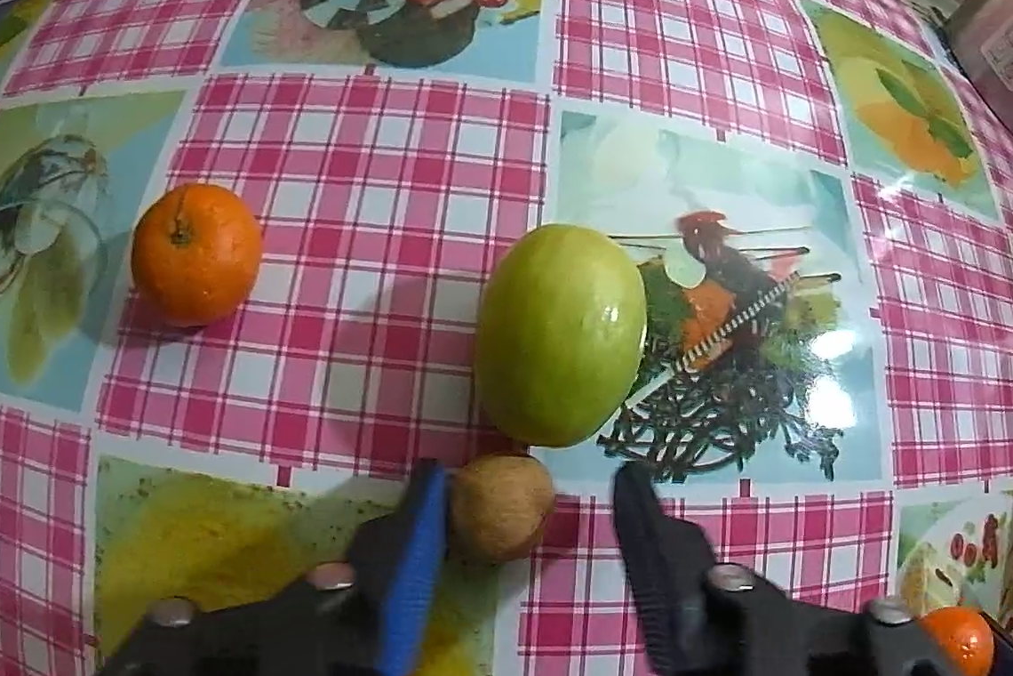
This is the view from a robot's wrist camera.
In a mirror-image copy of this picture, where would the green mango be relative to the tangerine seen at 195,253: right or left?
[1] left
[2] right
1
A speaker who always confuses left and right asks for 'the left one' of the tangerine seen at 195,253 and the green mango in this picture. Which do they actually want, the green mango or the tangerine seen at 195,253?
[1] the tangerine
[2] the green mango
2
